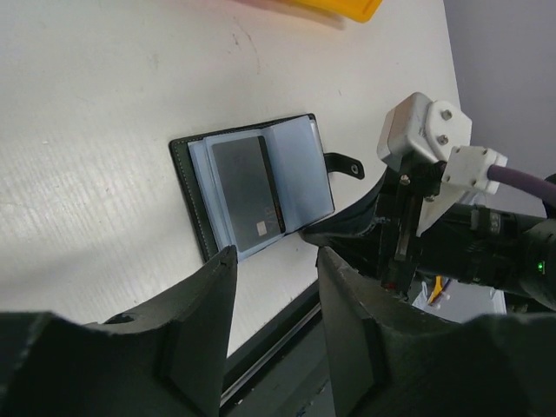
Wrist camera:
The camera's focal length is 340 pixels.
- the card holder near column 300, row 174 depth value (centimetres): 31.1
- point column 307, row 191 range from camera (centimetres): 31.9
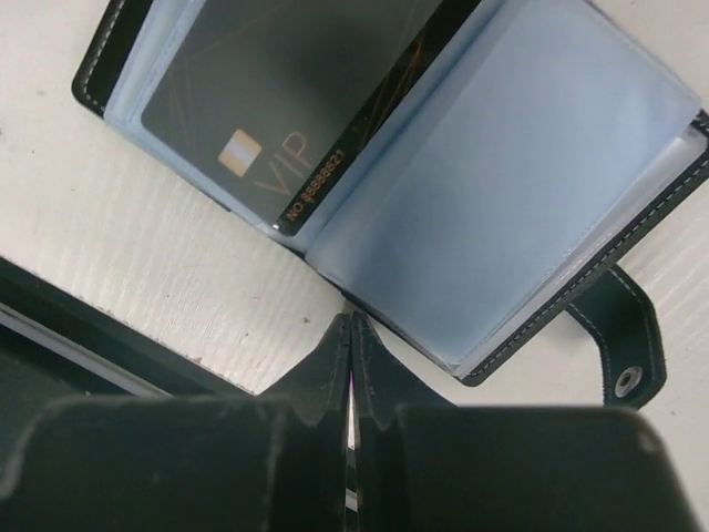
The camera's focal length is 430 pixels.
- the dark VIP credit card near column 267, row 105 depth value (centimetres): 11.6
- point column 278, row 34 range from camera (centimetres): 10.9
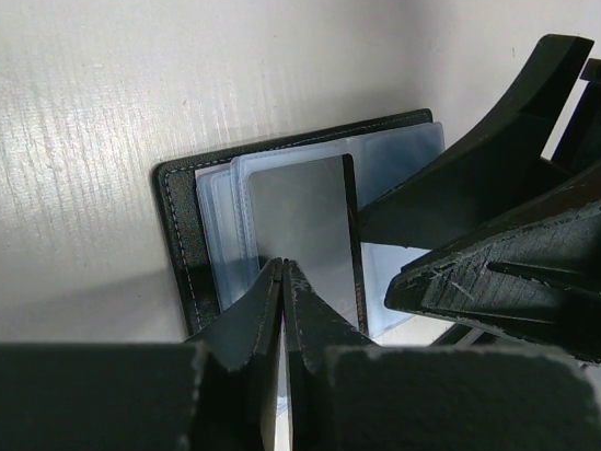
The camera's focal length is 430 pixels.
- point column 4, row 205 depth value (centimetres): 9.9
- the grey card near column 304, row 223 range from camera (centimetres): 15.7
